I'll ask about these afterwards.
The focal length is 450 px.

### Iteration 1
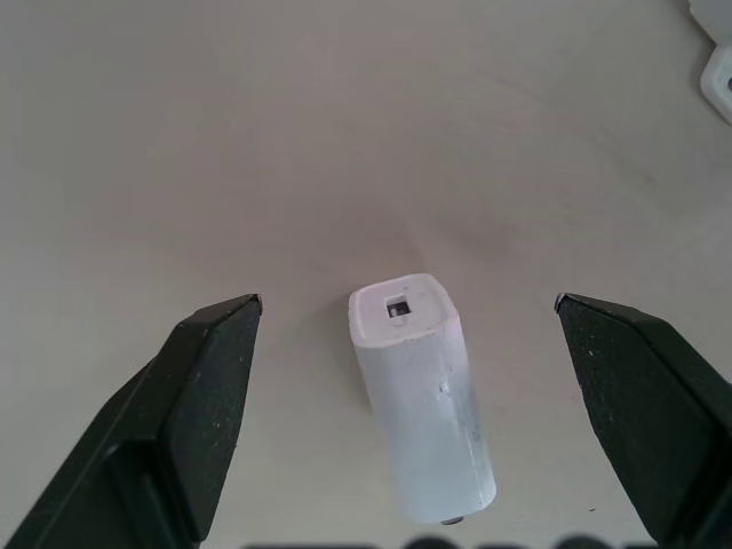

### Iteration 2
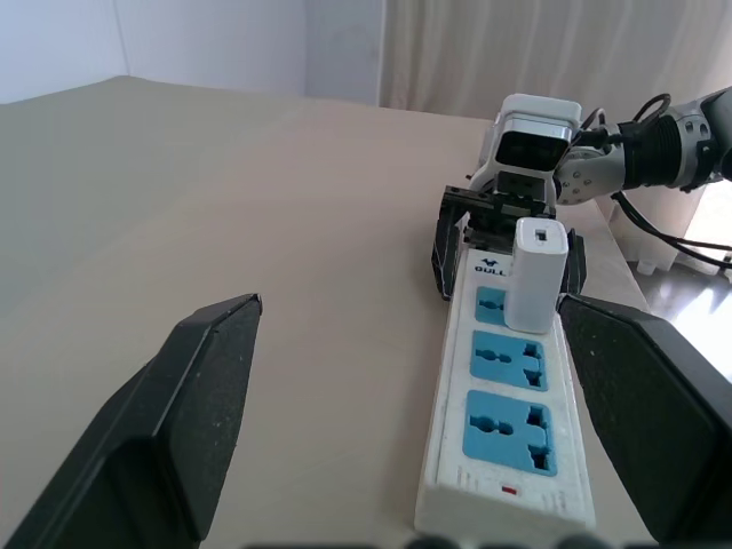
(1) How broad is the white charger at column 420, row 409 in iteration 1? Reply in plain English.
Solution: Edge to edge, the white charger at column 420, row 409 in iteration 1 spans 2.4 centimetres.
